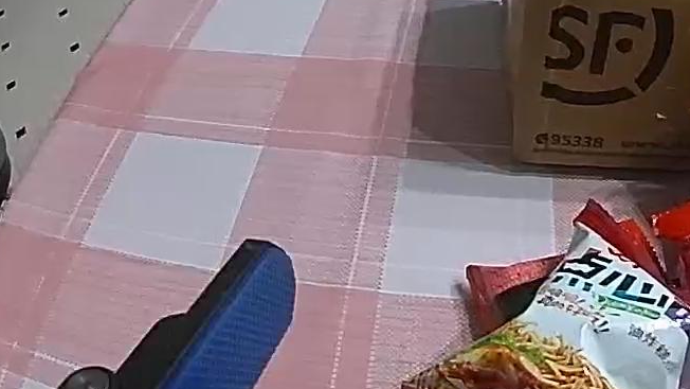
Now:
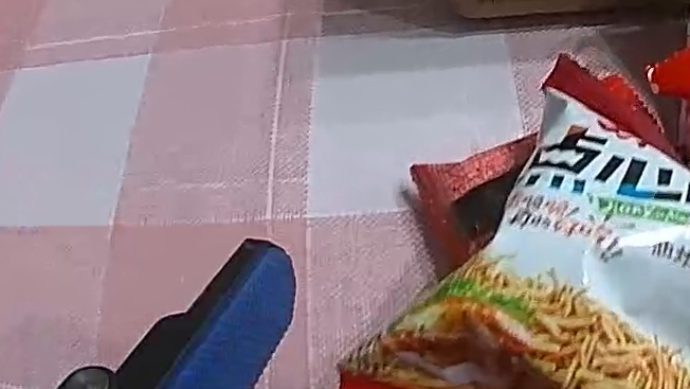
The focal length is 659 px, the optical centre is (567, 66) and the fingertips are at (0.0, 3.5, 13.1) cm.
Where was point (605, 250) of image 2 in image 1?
[597, 327]
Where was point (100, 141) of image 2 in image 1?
[210, 205]
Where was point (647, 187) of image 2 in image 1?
[633, 293]
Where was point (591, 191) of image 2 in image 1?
[594, 290]
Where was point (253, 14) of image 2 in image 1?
[350, 130]
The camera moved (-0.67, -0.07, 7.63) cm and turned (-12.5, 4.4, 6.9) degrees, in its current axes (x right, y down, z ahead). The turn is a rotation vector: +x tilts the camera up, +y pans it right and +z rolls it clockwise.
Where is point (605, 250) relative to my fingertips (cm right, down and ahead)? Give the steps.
Same point in image 1: (597, 327)
Lens distortion: too large to triangulate
Depth by eye ≈ 12.9 cm
Right of the camera = (x - centre x) · depth / focal length = (605 - 567) · 12.9 / 659 = 0.7 cm
Down from the camera = (y - centre y) · depth / focal length = (250 - 66) · 12.9 / 659 = 3.6 cm
From the fingertips = (right, down, depth) - fingertips = (0.7, 3.6, 12.9) - (0.0, 3.5, 13.1) = (0.7, 0.1, -0.2) cm
Between the fingers? yes
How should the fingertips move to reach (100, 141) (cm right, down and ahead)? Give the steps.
Same point in image 1: (210, 205)
Lens distortion: too large to triangulate
Depth by eye ≈ 22.9 cm
Right of the camera ≈ -20.1 cm
Down from the camera ≈ 3.2 cm
From the fingertips = (right, down, depth) - fingertips = (-20.1, 3.2, 22.9) - (0.0, 3.5, 13.1) = (-20.1, -0.3, 9.8) cm
Between the fingers? no
